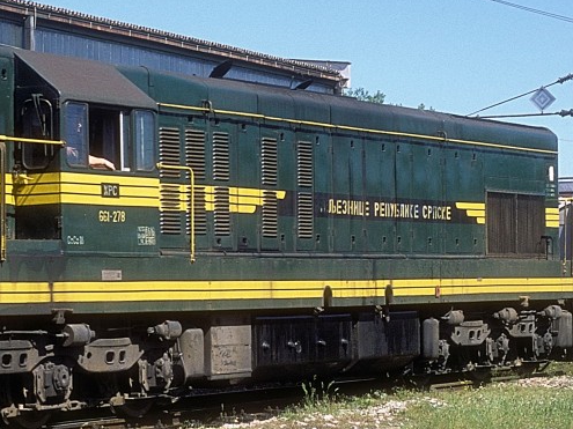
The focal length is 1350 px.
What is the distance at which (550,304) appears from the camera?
20305 mm

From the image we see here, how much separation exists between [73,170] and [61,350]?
165 cm

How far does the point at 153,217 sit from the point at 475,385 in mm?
6634

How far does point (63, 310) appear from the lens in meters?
12.0

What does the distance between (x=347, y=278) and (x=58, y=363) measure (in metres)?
4.63

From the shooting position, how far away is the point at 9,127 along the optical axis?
1228 centimetres

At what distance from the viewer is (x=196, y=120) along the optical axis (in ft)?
46.7

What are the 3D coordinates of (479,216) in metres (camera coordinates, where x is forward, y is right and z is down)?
(19.21, 2.71, 0.03)

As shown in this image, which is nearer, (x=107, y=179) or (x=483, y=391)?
(x=107, y=179)

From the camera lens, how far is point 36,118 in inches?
479

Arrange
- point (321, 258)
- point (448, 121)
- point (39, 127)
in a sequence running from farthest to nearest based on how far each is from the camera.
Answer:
point (448, 121), point (321, 258), point (39, 127)

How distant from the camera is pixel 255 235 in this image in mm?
15168

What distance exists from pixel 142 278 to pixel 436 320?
19.2ft

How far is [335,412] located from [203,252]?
7.43 feet

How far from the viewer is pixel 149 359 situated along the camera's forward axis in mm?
13489

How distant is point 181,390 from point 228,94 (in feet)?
12.0

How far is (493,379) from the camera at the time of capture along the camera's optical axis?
62.6 ft

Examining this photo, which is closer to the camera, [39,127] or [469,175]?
[39,127]

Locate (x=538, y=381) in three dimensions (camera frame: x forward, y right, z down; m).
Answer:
(18.91, 3.45, 2.28)

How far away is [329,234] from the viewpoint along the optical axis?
16.4 metres

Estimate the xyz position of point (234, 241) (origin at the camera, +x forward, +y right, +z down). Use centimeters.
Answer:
(1480, -57, 29)

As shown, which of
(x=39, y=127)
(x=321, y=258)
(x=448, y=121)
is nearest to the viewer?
(x=39, y=127)

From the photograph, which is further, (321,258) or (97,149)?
(321,258)
